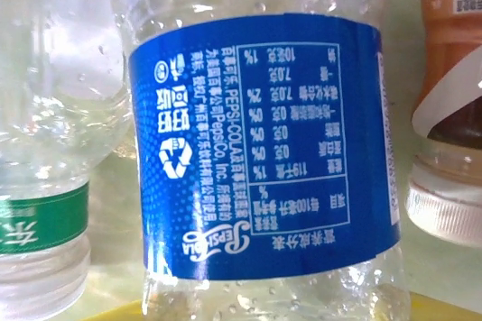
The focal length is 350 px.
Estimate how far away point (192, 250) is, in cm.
6.5
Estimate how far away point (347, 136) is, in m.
0.067
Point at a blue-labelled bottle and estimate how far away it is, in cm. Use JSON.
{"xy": [273, 285], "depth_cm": 6.4}
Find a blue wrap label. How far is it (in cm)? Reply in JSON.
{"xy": [265, 159], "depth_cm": 6.3}
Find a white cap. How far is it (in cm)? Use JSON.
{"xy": [462, 213], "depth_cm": 9.3}
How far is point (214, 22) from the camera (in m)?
0.063
